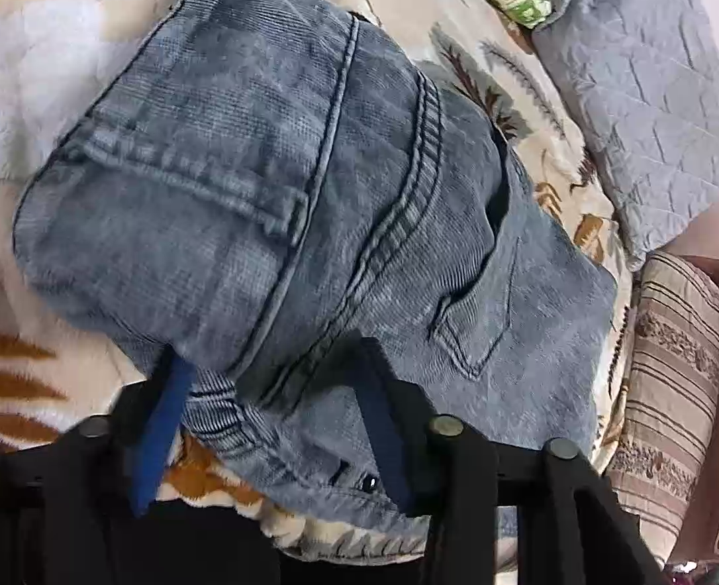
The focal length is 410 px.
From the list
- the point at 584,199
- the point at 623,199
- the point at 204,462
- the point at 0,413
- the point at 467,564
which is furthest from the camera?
the point at 623,199

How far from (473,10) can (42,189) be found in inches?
17.34

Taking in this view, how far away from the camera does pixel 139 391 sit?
3.21 inches

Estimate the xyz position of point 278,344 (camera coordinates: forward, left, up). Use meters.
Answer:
(0.113, 0.022, -0.015)

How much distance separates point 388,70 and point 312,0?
42mm

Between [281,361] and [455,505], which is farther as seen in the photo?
[281,361]

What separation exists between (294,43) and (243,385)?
11.5cm

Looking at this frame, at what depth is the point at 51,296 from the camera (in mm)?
95

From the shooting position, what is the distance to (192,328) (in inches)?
3.99

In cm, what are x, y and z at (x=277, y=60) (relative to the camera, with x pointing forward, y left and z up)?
(11.7, 2.5, 7.6)

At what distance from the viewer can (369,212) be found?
12.7cm

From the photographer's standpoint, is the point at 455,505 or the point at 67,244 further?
the point at 67,244

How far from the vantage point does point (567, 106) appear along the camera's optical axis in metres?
0.530

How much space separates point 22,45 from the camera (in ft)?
0.288

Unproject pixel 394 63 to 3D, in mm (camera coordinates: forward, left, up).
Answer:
(145, -18, 90)

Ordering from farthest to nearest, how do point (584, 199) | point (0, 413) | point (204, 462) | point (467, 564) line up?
point (584, 199)
point (204, 462)
point (0, 413)
point (467, 564)

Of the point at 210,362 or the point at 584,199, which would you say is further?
the point at 584,199

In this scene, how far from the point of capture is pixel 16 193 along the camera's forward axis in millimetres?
94

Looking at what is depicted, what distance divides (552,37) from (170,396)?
1.984ft

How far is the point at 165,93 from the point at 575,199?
536mm

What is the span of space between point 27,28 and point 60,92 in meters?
0.034

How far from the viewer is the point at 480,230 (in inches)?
5.96

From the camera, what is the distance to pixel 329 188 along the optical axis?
0.119m
